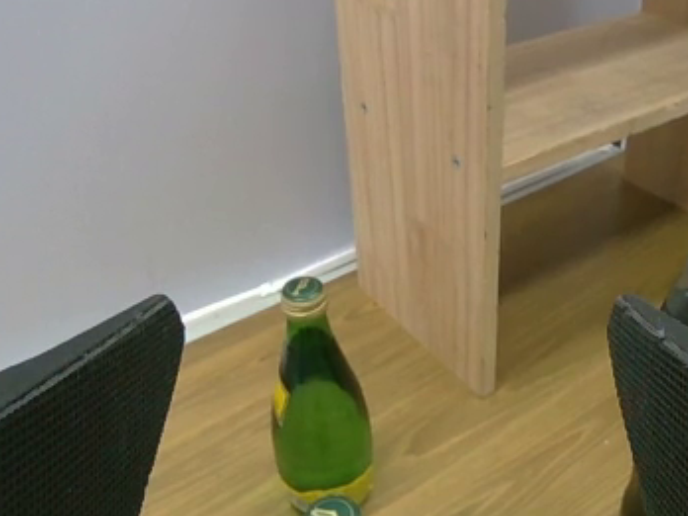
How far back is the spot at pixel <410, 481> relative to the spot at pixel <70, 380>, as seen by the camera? 47.6 cm.
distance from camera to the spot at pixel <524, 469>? 58.3 cm.
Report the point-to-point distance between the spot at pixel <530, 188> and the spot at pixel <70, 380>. 87.2 cm.
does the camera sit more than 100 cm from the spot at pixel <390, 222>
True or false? False.
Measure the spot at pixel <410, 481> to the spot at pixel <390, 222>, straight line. 22.2 cm.
